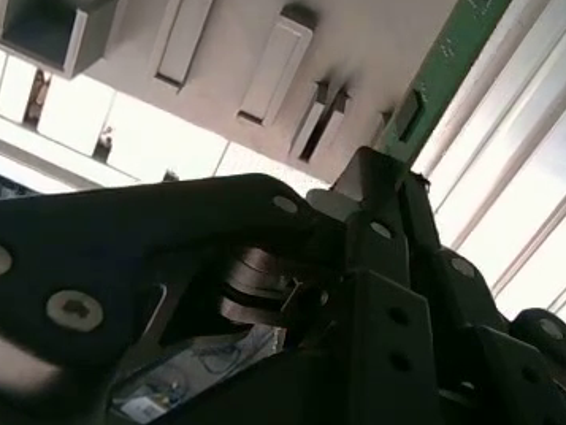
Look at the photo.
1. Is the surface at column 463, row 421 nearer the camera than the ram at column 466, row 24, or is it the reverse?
The surface at column 463, row 421
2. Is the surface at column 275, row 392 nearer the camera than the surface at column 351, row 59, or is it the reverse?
The surface at column 275, row 392
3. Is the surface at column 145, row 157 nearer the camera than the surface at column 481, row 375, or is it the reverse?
The surface at column 481, row 375
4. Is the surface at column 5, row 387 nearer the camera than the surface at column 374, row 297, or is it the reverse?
The surface at column 5, row 387
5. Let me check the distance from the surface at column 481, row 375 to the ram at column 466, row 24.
Approximately 11 cm
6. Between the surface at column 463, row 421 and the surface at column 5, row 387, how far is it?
Approximately 6 cm
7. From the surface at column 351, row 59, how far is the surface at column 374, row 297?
Approximately 23 cm
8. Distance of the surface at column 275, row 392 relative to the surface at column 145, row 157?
Approximately 29 cm
